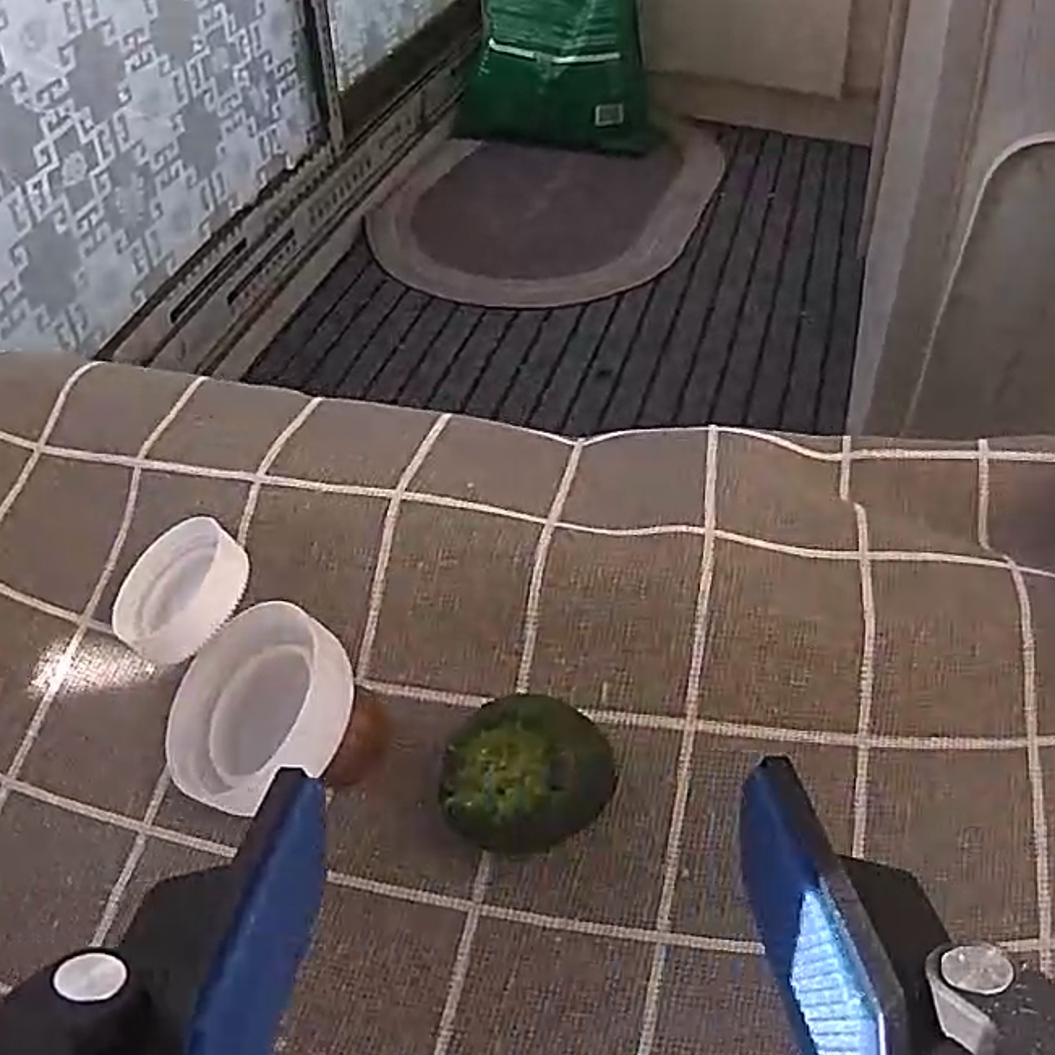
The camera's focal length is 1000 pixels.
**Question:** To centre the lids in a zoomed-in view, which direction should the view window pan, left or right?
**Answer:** left

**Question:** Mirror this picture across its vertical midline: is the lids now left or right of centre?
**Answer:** right

